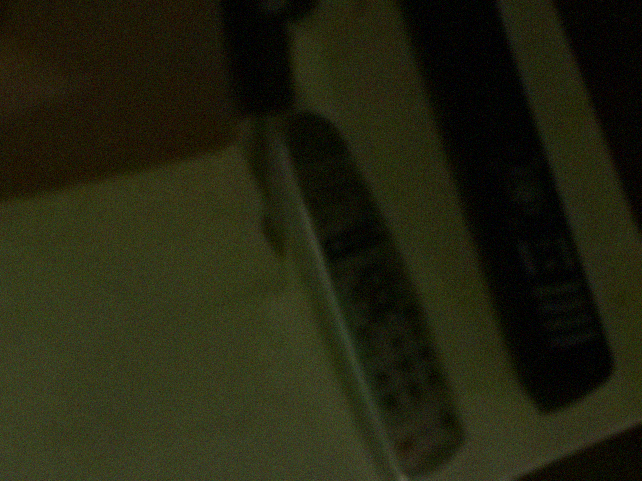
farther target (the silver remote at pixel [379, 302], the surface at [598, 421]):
The surface at [598, 421]
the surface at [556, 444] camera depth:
49.5 centimeters
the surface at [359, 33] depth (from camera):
50.3 centimeters
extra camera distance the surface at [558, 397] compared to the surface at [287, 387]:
7.2 centimeters
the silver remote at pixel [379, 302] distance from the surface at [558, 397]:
12.0 centimeters
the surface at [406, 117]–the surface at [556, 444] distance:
18.2 centimeters
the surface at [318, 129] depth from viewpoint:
43.5 centimeters
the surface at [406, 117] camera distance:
50.3 centimeters
